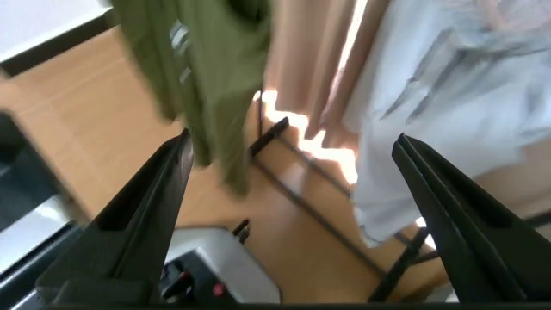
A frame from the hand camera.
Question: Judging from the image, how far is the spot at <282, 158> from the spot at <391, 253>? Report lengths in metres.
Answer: Between the spot at <282, 158> and the spot at <391, 253>, the distance is 0.599 metres.

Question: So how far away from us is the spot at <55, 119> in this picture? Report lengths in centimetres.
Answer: Measured from the camera, the spot at <55, 119> is 141.6 centimetres away.

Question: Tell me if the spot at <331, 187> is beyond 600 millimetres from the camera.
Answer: Yep.

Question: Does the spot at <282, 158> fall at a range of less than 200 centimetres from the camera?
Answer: Yep.

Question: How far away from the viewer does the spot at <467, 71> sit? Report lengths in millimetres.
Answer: The range from the camera to the spot at <467, 71> is 385 millimetres.

